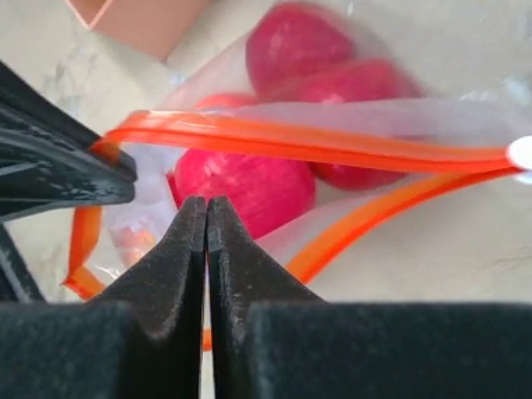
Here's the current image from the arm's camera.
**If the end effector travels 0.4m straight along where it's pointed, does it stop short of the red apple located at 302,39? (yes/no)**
No.

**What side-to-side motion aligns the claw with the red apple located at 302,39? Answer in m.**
right by 0.057

